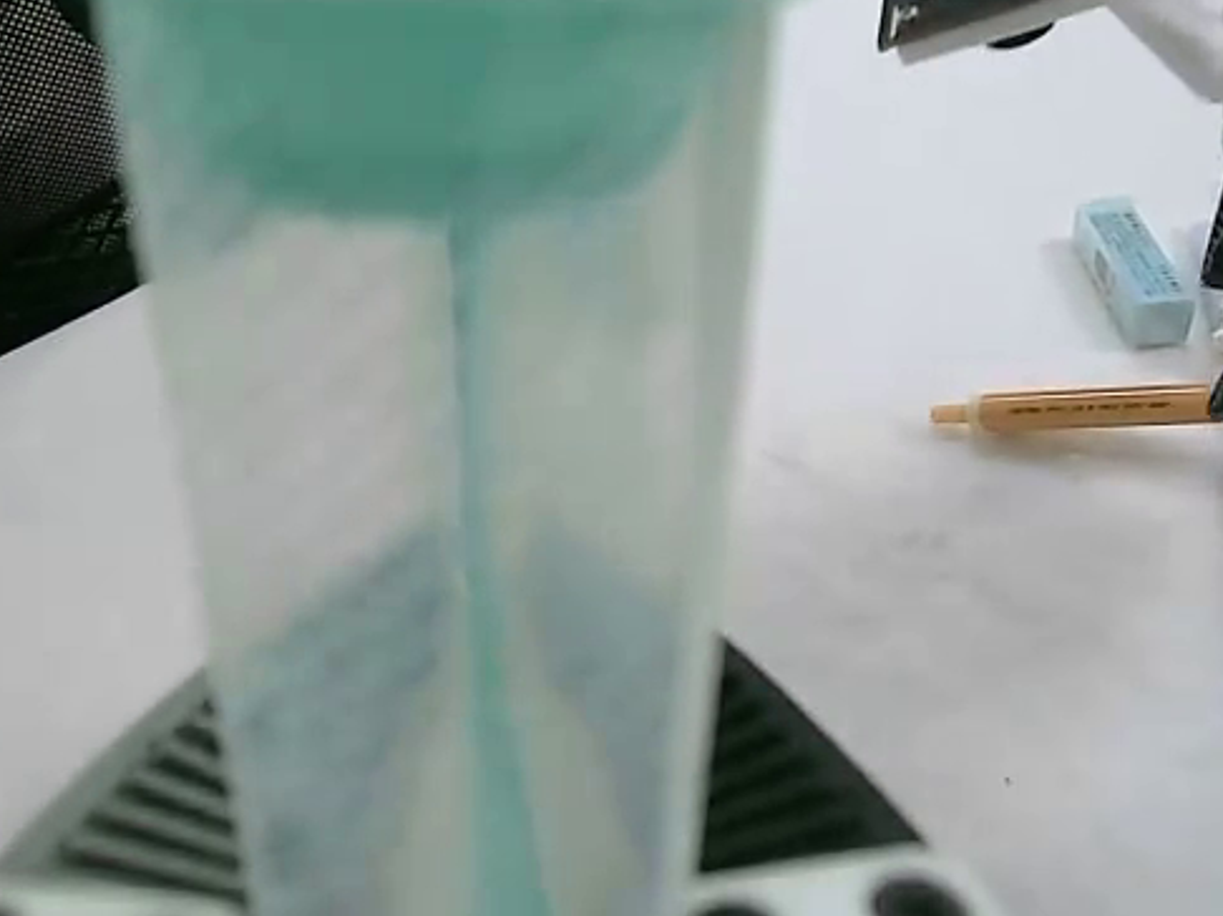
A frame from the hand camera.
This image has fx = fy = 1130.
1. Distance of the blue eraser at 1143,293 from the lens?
0.340 m
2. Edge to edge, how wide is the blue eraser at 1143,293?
0.024 m
